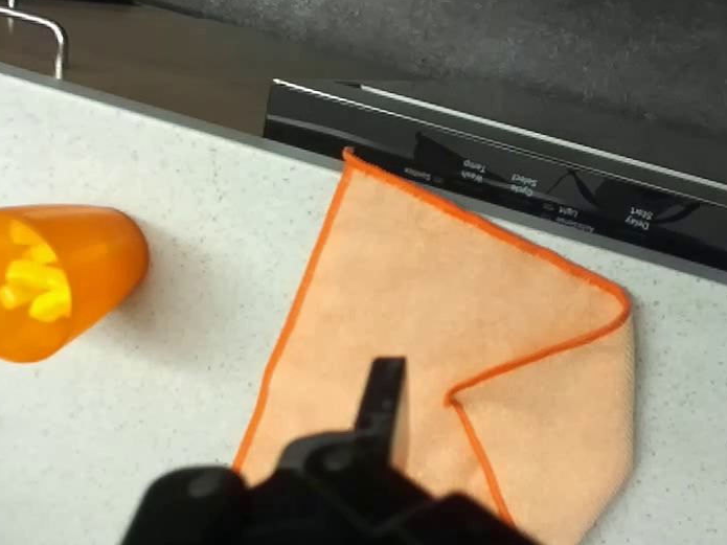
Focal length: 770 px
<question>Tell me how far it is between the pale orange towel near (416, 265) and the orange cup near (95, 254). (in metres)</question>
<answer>0.164</answer>
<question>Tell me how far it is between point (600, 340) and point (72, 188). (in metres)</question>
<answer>0.311</answer>
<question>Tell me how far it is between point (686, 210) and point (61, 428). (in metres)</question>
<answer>0.412</answer>
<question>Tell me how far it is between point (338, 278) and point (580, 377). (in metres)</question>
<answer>0.138</answer>
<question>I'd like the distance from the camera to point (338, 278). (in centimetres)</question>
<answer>41.9</answer>
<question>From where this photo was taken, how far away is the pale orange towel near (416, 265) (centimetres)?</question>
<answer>40.0</answer>
